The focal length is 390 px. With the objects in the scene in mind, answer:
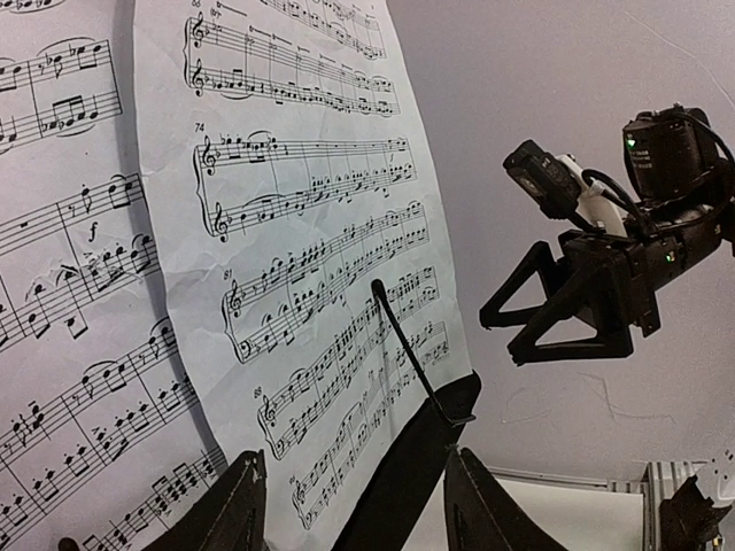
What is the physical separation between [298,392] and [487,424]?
2.099ft

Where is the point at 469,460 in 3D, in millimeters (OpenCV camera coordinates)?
(27, 45, 82)

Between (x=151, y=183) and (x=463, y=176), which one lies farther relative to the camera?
(x=463, y=176)

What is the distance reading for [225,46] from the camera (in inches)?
4.78

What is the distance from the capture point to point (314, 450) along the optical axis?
0.154 meters

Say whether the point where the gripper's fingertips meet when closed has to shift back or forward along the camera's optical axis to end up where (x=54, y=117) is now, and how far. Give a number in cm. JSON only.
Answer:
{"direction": "back", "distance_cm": 1.9}

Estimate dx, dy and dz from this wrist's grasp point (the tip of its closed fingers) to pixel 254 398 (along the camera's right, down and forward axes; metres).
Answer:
(-0.036, -0.007, 0.037)

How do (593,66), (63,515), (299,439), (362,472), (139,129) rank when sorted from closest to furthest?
(63,515)
(139,129)
(299,439)
(362,472)
(593,66)

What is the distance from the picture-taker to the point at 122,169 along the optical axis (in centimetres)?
9.2

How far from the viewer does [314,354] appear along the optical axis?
0.530 feet

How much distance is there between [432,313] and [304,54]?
0.176 metres

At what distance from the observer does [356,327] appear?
0.627ft

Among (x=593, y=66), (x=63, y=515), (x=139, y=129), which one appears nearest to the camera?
(x=63, y=515)

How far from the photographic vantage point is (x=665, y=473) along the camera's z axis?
0.500 meters

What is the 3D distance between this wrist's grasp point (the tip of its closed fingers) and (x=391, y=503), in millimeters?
114

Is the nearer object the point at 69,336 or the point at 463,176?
the point at 69,336

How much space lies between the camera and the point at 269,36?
142 mm

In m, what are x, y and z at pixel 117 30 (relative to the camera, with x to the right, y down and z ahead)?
(-0.069, -0.070, 0.084)

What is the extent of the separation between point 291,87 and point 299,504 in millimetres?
175

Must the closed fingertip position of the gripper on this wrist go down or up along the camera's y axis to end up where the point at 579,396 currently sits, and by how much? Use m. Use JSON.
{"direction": "down", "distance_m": 0.164}

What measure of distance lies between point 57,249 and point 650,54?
2.007 ft

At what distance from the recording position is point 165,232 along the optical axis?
0.104 metres

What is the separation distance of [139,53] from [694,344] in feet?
2.362

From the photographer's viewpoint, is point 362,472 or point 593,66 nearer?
point 362,472

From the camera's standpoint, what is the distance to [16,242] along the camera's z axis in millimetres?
67

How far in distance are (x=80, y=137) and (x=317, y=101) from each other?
113mm

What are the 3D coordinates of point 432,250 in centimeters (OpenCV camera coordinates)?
(5.1, -1.3, 25.9)
